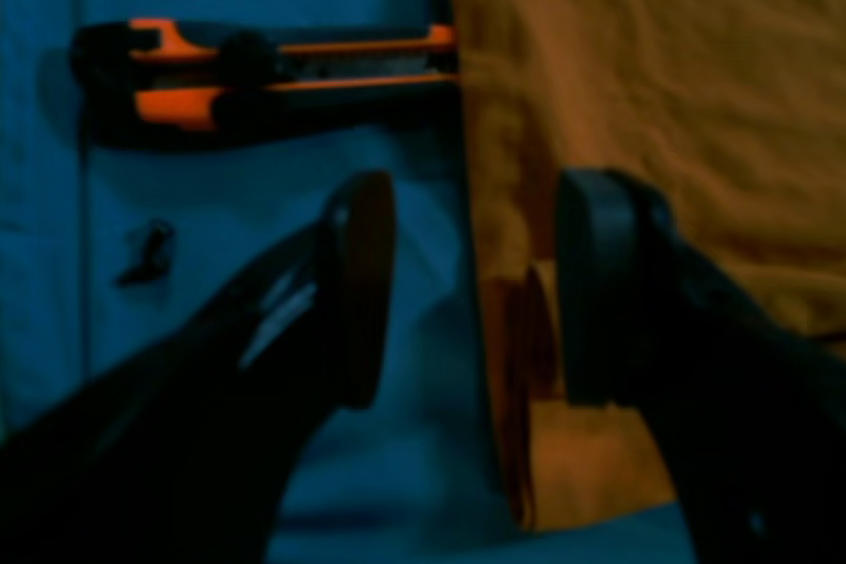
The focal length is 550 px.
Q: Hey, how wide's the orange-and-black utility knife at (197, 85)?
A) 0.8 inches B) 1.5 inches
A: B) 1.5 inches
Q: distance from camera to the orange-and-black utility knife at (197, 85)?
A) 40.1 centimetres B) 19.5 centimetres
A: B) 19.5 centimetres
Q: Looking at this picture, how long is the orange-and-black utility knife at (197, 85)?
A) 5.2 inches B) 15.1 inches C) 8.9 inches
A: A) 5.2 inches
